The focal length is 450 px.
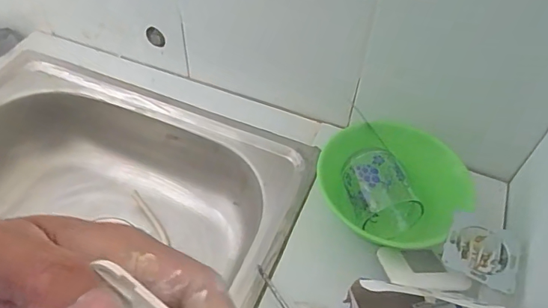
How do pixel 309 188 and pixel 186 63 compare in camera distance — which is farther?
pixel 186 63

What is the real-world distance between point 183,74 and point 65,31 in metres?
0.218

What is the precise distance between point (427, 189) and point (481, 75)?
0.494 ft

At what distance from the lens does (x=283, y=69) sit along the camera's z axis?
0.627 metres

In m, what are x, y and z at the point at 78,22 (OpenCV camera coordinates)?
(-0.304, -0.205, 0.705)

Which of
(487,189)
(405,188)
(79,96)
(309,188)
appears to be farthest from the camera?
(79,96)

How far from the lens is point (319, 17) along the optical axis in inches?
21.95

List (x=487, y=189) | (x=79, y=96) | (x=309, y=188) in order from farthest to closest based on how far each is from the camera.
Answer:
(x=79, y=96) → (x=487, y=189) → (x=309, y=188)

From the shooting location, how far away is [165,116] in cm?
64.2

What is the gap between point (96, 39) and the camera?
71.4 cm

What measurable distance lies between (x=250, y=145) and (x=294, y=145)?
60 millimetres

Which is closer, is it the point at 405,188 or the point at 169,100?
the point at 405,188

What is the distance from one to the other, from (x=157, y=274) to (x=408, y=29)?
455 millimetres

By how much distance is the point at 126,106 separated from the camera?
0.656 m

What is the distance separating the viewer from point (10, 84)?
67.1cm

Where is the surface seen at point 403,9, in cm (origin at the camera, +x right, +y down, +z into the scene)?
(14.6, -16.3, 50.9)

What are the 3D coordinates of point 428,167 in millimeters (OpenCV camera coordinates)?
(186, 17, 543)

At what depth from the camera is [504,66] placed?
1.699 feet

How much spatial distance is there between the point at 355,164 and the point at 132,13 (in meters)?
0.384

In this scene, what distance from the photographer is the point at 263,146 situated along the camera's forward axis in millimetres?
608

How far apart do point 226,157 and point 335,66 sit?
0.192 metres

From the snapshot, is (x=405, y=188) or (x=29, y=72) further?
(x=29, y=72)

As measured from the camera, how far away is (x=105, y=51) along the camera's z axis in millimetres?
720
